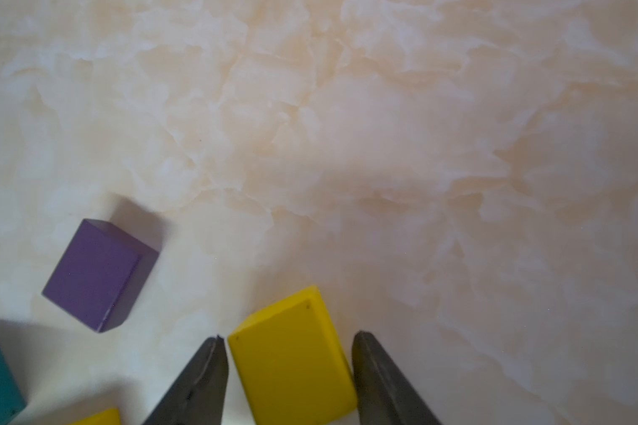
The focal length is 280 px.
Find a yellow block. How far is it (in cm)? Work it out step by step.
Position in the image: (289, 357)
Edges: (243, 386), (340, 346)
Span in pixels = sqrt((340 - 243)^2 + (386 - 346)^2) = 105 px
True span: about 3.0 cm
Depth = focal length * true span / span in pixels = 280 * 3.0 / 105 = 8.0 cm
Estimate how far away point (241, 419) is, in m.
0.108
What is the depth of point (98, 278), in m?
0.107
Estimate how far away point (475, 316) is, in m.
0.107
